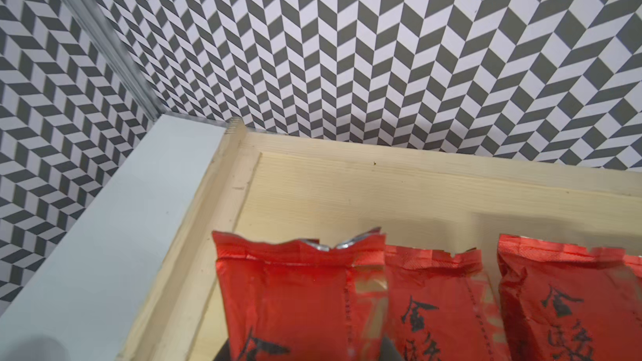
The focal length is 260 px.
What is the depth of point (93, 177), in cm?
52.1
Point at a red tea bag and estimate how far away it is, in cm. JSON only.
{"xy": [305, 294], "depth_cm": 6.9}
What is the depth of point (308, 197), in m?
0.197
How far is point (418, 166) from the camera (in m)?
0.197
